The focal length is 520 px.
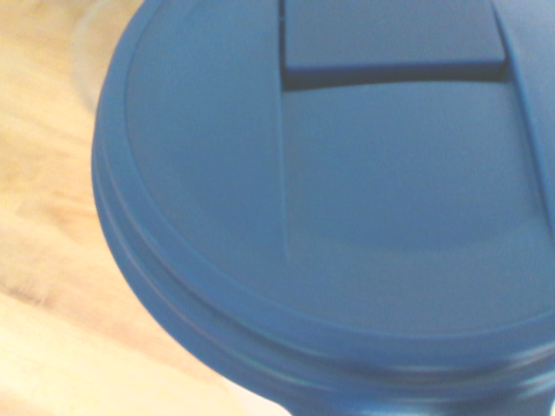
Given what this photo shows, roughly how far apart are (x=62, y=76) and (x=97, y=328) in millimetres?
176

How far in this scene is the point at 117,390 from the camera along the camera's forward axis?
1.144ft

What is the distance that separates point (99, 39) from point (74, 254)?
0.15 metres

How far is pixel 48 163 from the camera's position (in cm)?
36.3

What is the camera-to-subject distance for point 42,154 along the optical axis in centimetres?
36.4

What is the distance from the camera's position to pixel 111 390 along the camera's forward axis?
34.8 centimetres

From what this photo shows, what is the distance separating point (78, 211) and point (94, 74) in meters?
0.10

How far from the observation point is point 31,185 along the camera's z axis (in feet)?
1.18

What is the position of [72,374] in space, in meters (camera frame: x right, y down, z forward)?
(-0.134, 0.112, 0.346)

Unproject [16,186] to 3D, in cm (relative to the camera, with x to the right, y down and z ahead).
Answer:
(-17.7, -1.1, 35.9)

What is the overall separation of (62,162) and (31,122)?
0.115ft

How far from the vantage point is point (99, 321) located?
13.90 inches

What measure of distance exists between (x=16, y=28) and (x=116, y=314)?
0.21 meters

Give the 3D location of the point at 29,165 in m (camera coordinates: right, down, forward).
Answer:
(-0.170, -0.025, 0.362)

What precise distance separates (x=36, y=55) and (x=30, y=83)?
2.1 centimetres

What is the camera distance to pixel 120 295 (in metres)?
0.36

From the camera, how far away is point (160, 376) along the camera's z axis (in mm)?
355

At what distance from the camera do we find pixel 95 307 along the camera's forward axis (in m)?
0.35
